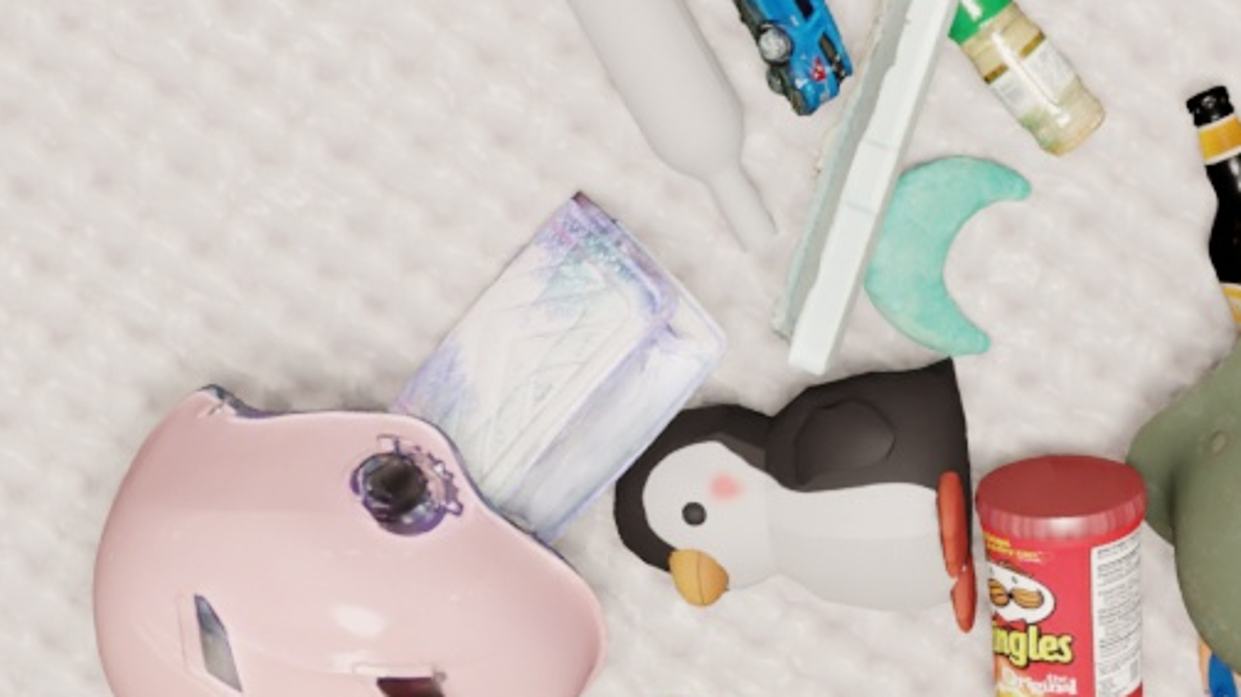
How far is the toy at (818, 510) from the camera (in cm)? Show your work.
Edges: (612, 496), (974, 496)
Actual span ≈ 18.7 cm
Span in the image = 974 - 612 = 362 px
Focal length ≈ 2260 px
Distance from the camera = focal length × actual span / span in the image = 2260 × 18.7 / 362 = 116.7 cm
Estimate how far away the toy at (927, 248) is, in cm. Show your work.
Edges: (970, 156), (920, 346)
Actual span ≈ 10.3 cm
Span in the image = √((970 - 920)² + (346 - 156)²) = 196 px
Distance from the camera = focal length × actual span / span in the image = 2260 × 10.3 / 196 = 118.8 cm
